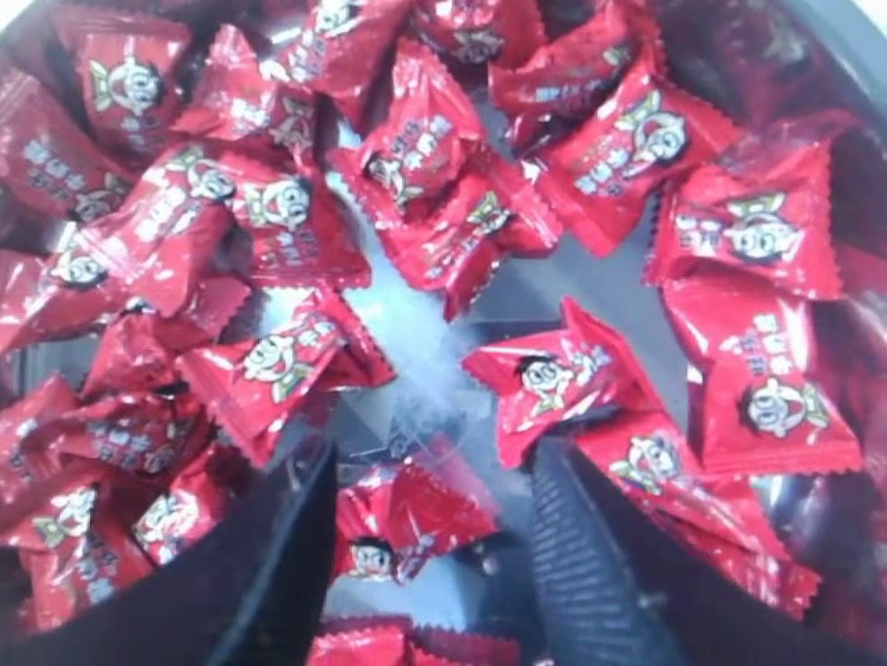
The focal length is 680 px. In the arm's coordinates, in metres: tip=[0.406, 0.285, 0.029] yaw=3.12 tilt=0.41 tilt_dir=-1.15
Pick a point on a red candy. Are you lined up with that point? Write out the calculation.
Red candy: pixel (549, 378)
Going straight down, the gripper lands at: (466, 443)
Error right in the picture: about 0.019 m
Error up in the picture: about 0.017 m
Picture right, in the arm's axes = (cos(yaw), sin(yaw)) = (cos(3.12), sin(3.12)) = (-1.000, 0.022)
Picture up, in the arm's axes = (-sin(yaw), cos(yaw)) = (-0.022, -1.000)
Move = error right * picture right + error up * picture up = 0.019 * (-1.000, 0.022) + 0.017 * (-0.022, -1.000) = (-0.019, -0.017) m
Goal = tip + move = (0.406, 0.285) + (-0.019, -0.017) = (0.387, 0.268) m
Length of the move = sqrt((-0.019)^2 + (-0.017)^2) = 0.025 m
Lined up (within 0.02 m)? 0.025 >= 0.02, so no
